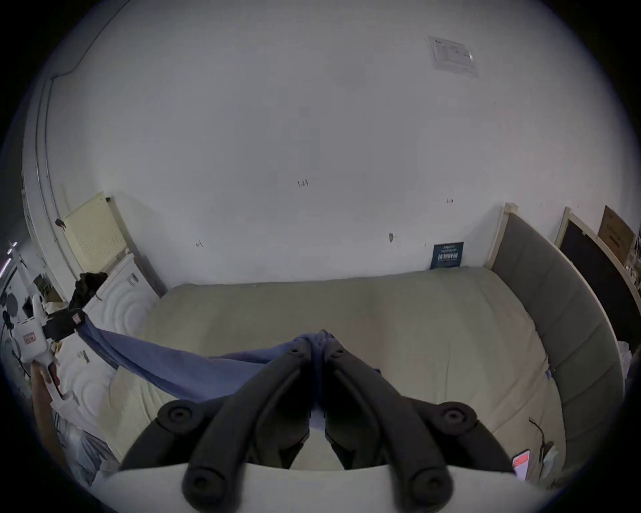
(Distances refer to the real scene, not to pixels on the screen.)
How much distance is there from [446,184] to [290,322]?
85.5cm

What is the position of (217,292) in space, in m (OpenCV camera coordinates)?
(-0.589, 0.203, 0.967)

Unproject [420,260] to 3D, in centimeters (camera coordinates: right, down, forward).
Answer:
(48.7, 1.6, 84.5)

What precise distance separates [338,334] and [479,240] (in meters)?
0.835

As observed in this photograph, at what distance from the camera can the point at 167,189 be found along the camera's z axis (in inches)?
28.59

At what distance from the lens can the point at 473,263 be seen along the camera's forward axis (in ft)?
2.671

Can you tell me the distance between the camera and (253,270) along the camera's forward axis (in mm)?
971

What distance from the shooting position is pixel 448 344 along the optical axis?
50.3 centimetres

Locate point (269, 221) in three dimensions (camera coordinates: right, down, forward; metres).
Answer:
(-0.223, -0.156, 0.800)

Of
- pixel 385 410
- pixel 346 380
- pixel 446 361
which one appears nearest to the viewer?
pixel 385 410

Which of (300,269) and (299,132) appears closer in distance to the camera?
(299,132)

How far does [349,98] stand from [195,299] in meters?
1.227

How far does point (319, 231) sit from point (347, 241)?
0.428 feet

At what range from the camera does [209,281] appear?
41.85 inches

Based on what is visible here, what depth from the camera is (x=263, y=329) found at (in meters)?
0.714

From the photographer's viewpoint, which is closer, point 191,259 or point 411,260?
point 411,260

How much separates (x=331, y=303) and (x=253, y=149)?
2.287 ft

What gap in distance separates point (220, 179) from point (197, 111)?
1.095ft

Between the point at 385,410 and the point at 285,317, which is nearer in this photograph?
the point at 385,410

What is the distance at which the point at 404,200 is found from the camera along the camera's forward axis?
0.695 meters

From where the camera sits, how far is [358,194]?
27.62 inches

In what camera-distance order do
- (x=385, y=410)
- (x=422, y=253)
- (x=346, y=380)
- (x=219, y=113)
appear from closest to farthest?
1. (x=385, y=410)
2. (x=346, y=380)
3. (x=219, y=113)
4. (x=422, y=253)

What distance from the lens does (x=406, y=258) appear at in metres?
0.848
